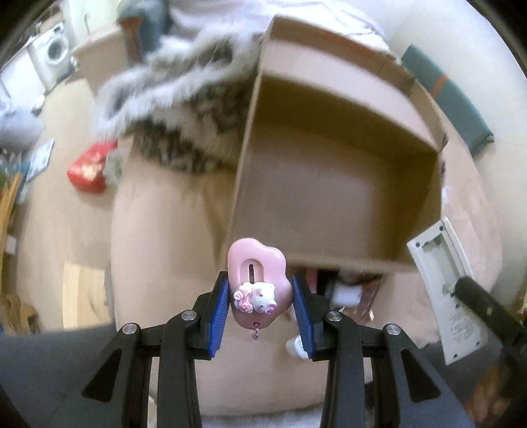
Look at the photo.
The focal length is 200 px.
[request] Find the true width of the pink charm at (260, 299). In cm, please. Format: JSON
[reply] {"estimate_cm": 3.1}
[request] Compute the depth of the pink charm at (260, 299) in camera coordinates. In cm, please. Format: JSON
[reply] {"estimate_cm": 9.6}
